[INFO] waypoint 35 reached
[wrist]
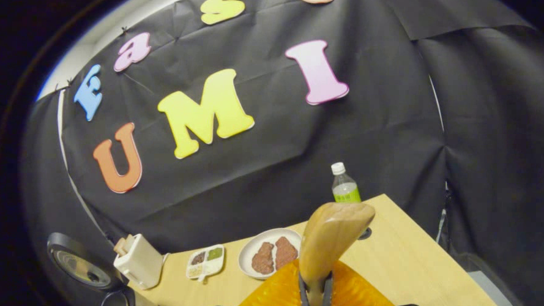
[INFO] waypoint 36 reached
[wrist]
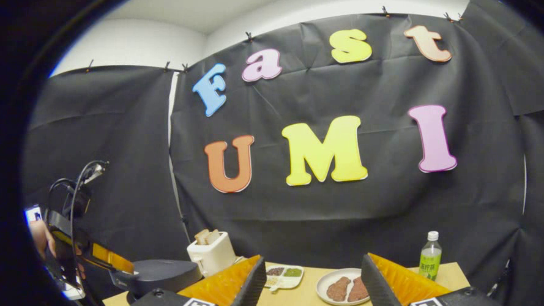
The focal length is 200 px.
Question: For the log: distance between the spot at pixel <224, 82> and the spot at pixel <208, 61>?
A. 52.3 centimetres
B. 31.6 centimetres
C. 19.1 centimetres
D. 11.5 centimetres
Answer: B. 31.6 centimetres

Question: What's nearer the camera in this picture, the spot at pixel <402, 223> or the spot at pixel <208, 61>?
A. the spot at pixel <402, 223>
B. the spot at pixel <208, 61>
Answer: A. the spot at pixel <402, 223>

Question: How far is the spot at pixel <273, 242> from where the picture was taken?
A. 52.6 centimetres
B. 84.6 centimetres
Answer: B. 84.6 centimetres

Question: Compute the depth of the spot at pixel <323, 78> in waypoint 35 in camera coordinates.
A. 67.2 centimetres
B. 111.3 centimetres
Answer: A. 67.2 centimetres

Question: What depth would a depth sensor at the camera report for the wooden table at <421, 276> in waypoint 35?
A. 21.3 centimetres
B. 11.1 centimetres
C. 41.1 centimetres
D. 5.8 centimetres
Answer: A. 21.3 centimetres

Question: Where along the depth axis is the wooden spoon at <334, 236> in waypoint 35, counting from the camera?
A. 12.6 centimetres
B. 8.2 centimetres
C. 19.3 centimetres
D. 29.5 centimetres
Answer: B. 8.2 centimetres

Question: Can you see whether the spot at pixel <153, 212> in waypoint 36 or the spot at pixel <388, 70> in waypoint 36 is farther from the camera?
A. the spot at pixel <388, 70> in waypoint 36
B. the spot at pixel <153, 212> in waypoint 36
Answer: B. the spot at pixel <153, 212> in waypoint 36

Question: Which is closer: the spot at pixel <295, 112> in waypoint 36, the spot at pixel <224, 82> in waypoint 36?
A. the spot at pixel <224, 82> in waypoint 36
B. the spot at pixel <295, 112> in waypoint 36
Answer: B. the spot at pixel <295, 112> in waypoint 36

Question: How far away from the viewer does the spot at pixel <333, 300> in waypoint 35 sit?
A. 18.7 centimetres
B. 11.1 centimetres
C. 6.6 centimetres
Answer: C. 6.6 centimetres

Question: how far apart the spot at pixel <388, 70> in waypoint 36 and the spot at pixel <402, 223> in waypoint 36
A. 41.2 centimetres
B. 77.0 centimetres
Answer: B. 77.0 centimetres

